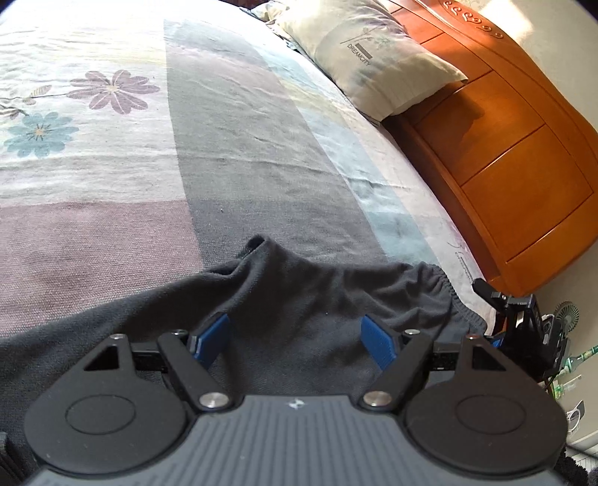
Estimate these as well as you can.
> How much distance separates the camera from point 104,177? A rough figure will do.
approx. 17 cm
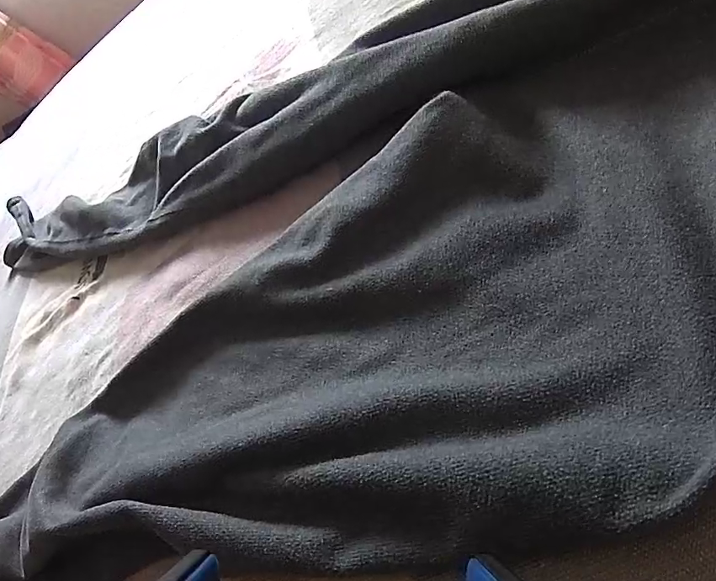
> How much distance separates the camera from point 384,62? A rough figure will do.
approx. 29 cm
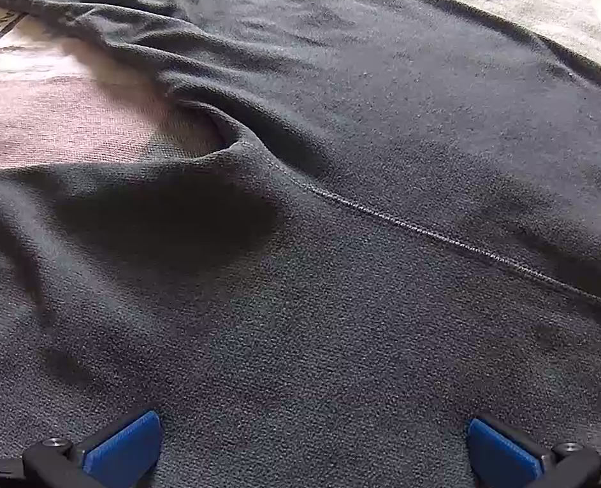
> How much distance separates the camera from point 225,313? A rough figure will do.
approx. 16 cm
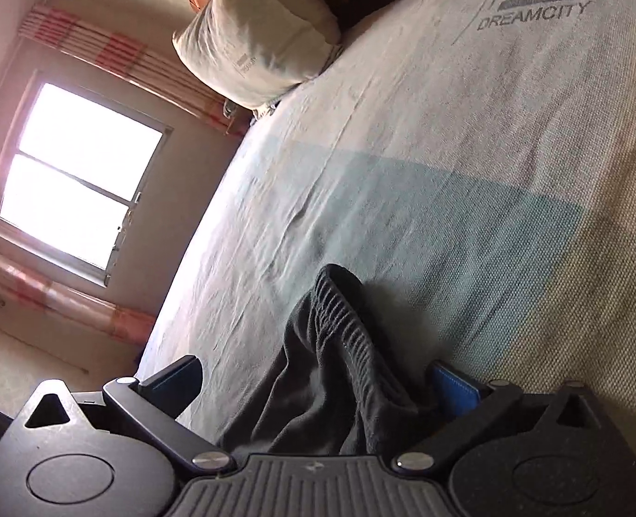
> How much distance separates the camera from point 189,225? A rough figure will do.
approx. 255 cm
